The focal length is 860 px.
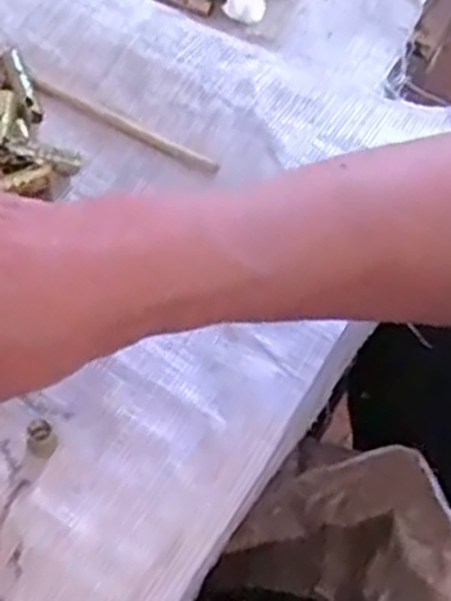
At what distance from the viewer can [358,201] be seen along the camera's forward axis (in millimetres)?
277

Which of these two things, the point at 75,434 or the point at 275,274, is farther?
the point at 75,434

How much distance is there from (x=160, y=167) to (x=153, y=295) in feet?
0.48

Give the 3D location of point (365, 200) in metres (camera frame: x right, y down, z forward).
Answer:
(0.045, -0.032, 0.277)

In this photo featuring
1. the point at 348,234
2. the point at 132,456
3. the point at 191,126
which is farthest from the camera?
the point at 191,126

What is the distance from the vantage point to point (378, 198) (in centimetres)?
27.7

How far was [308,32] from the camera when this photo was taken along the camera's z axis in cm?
49.3

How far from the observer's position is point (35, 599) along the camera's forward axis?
1.029 ft

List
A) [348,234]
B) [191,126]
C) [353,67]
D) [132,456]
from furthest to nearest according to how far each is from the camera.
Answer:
[353,67]
[191,126]
[132,456]
[348,234]

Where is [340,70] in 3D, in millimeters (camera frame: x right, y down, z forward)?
(66, -131, 483)

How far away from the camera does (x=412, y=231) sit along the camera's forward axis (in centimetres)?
27.5

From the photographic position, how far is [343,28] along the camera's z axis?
0.49m

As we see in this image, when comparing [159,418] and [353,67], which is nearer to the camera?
[159,418]

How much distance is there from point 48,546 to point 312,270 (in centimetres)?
14.1

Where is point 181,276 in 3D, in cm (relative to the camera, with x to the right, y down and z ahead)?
(-1.4, -0.8, 27.9)

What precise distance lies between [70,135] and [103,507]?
18.9 cm

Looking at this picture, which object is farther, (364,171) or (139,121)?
(139,121)

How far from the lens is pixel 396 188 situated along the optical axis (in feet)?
0.91

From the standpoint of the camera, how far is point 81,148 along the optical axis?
42.5 cm

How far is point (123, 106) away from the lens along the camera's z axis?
1.415ft

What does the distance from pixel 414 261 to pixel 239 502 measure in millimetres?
120

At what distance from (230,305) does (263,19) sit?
0.27 m

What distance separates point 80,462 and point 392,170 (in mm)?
163
